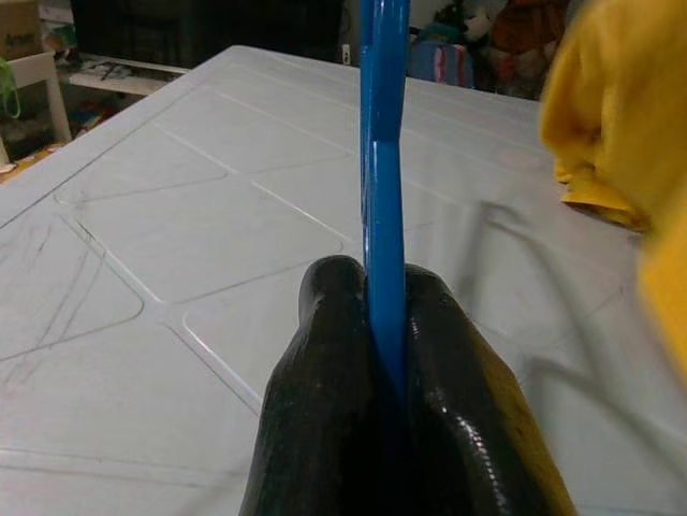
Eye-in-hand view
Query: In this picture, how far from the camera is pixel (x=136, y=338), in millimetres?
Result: roughly 161 millimetres
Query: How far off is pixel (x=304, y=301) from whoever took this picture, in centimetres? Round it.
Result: roughly 9 centimetres
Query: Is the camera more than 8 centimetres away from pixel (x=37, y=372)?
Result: yep
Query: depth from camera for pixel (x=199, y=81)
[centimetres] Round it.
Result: roughly 47 centimetres
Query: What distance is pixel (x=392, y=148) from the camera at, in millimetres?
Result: roughly 84 millimetres
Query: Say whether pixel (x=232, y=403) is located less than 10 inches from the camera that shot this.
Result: yep
